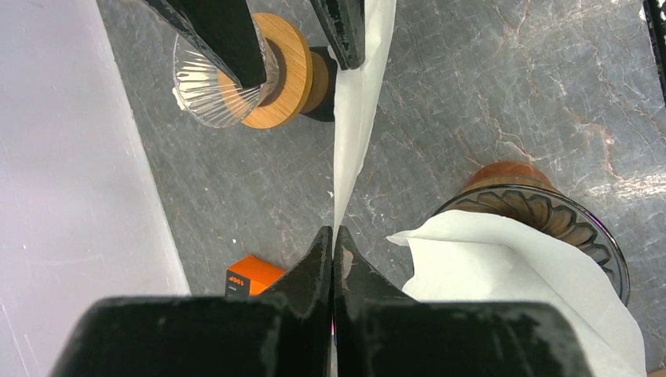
Tool tip moves 30 cm along its heading. Still short of the orange box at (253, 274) afterwards? Reply YES or NO.
NO
The orange box sits on which side of the fingers, left or right?
left
